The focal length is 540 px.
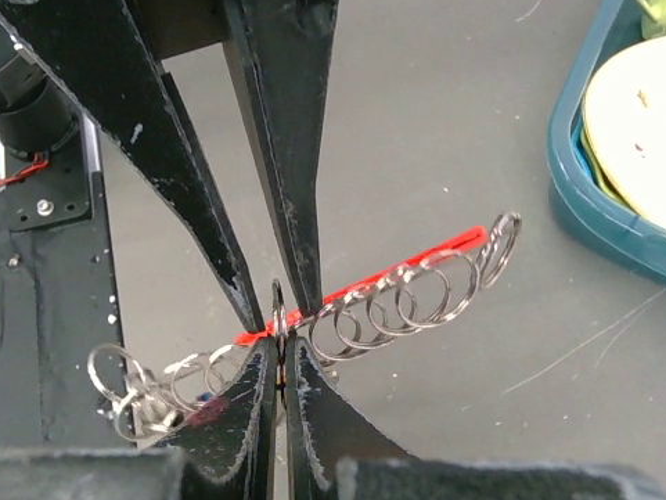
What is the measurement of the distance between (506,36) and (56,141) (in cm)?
44.1

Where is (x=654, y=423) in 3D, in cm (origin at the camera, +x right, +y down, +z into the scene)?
(22.5, 12.2, 38.7)

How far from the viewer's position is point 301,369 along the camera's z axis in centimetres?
11.6

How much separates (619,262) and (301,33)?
418mm

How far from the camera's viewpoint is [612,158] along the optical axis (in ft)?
1.447

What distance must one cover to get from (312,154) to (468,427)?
12.57 inches

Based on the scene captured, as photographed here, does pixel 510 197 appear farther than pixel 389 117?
No

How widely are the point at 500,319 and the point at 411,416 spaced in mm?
103

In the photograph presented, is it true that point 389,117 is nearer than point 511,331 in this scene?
No

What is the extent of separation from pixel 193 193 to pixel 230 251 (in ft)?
0.058

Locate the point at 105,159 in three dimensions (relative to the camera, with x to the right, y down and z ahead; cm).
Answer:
(-20.6, -8.2, 48.1)

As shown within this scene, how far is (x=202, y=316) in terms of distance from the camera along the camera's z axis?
41.5 cm

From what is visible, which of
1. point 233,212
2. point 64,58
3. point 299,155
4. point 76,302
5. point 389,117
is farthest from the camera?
point 389,117

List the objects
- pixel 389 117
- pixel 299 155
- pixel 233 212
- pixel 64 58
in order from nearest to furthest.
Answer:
pixel 64 58, pixel 299 155, pixel 233 212, pixel 389 117

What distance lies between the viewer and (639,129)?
1.509 ft

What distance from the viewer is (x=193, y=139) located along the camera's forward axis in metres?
0.108

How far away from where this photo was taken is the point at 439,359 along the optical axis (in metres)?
0.404

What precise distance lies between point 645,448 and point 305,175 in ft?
1.231

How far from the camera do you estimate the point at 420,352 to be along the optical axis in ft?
1.332

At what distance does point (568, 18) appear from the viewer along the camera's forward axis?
571 mm

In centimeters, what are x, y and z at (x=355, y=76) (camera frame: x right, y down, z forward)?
(2.0, -16.6, 53.0)

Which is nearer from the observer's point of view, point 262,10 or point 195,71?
point 262,10

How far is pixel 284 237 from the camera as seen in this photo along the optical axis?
4.96 inches
